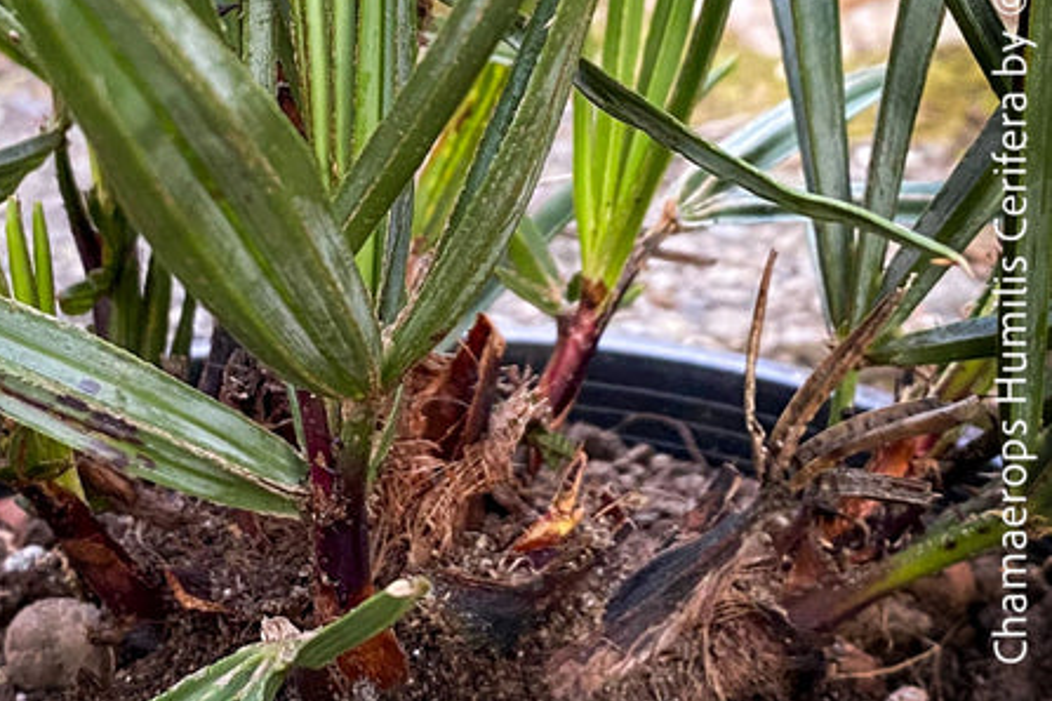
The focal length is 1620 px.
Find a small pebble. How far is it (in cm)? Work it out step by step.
Position in the image: (55, 645)
Endpoints: (5, 652), (102, 643)
Span in pixels = √((102 − 5)² + (652 − 643)²) = 97 px
Real span ≈ 2.1 cm
Depth = focal length × real span ÷ span in pixels = 1620 × 2.1 ÷ 97 = 35.1 cm
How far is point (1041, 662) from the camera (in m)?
0.352
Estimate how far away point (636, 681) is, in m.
0.335
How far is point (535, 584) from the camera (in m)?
0.316
